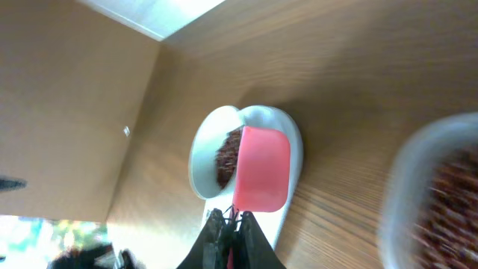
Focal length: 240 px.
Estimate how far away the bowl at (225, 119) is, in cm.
31.0
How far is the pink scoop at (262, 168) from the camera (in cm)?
10.0
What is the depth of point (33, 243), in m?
2.180
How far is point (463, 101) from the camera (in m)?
0.195
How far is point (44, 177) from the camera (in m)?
0.877
